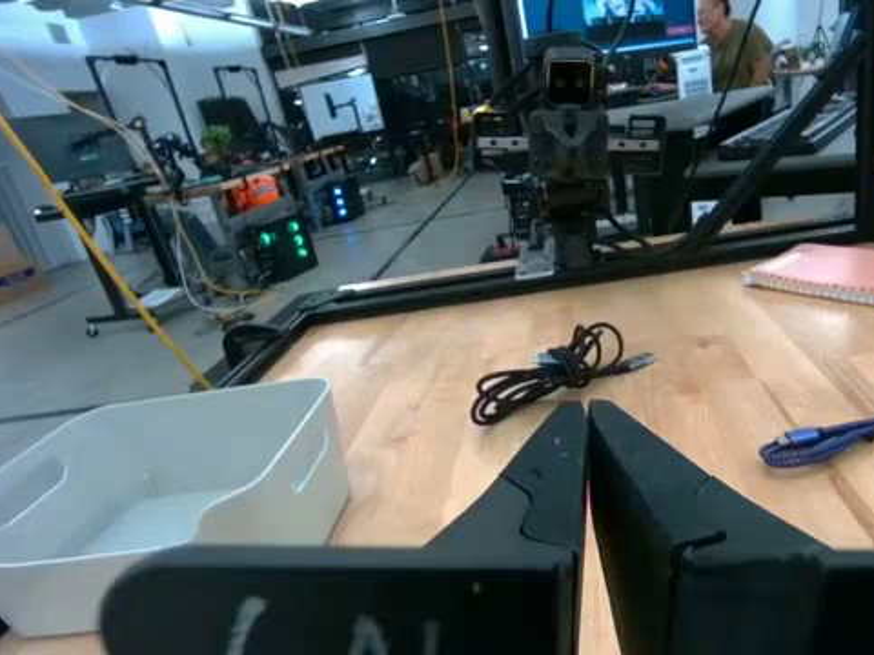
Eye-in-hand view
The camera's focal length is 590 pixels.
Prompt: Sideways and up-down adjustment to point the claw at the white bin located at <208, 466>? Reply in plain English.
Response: For a straight-on approach to the white bin located at <208, 466>, shift the end effector 9.7 inches to the left and 7.3 inches down.

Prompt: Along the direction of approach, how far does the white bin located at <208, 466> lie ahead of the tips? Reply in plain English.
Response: For the fingertips to be even with the white bin located at <208, 466>, the arm must advance 10.9 inches.

